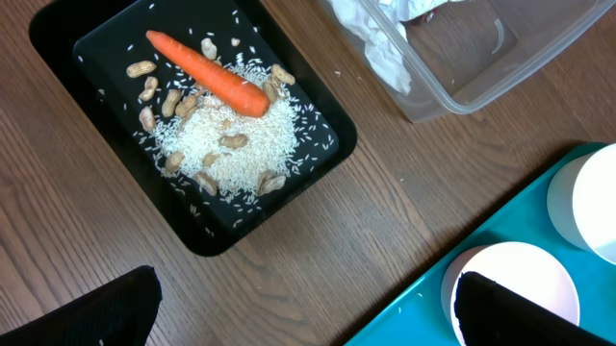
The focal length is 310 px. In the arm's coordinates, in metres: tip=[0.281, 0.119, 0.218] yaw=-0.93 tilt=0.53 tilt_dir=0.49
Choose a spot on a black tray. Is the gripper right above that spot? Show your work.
Black tray: at (208, 234)
Going straight down, the gripper lands at: (287, 221)
Gap right in the picture ≈ -0.078 m
Gap up in the picture ≈ -0.013 m
Picture right, in the arm's axes = (cos(yaw), sin(yaw)) = (cos(-0.93), sin(-0.93)) = (0.598, -0.802)
Picture up, in the arm's axes = (-sin(yaw), cos(yaw)) = (0.802, 0.598)
Move = gap right · picture right + gap up · picture up = -0.078 · (0.598, -0.802) + (-0.013) · (0.802, 0.598) = (-0.057, 0.055) m
Goal = tip + move = (0.281, 0.119) + (-0.057, 0.055) = (0.224, 0.174) m
Distance to move = √((-0.057)² + 0.055²) = 0.079 m
Lined up (within 0.02 m)? 0.079 ≥ 0.02, so no
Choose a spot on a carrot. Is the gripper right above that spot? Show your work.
Carrot: at (241, 94)
Going straight down, the gripper lands at: (287, 221)
Gap right in the picture ≈ -0.045 m
Gap up in the picture ≈ 0.118 m
Picture right, in the arm's axes = (cos(yaw), sin(yaw)) = (cos(-0.93), sin(-0.93)) = (0.598, -0.802)
Picture up, in the arm's axes = (-sin(yaw), cos(yaw)) = (0.802, 0.598)
Move = gap right · picture right + gap up · picture up = -0.045 · (0.598, -0.802) + 0.118 · (0.802, 0.598) = (0.068, 0.107) m
Goal = tip + move = (0.281, 0.119) + (0.068, 0.107) = (0.349, 0.226) m
Distance to move = √(0.068² + 0.107²) = 0.127 m
Lined up (within 0.02 m)? 0.127 ≥ 0.02, so no
